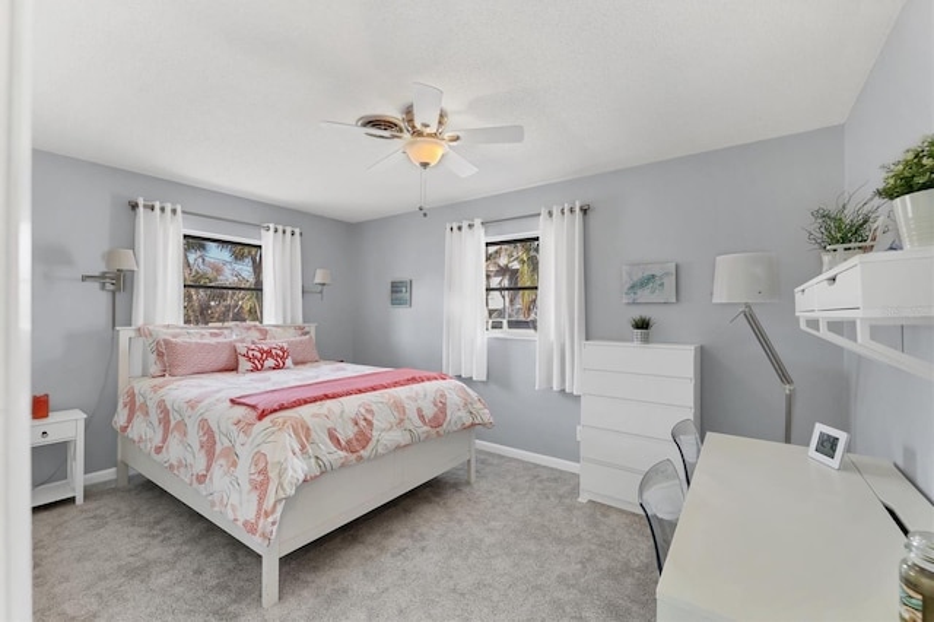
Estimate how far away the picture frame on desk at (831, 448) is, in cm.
171.2
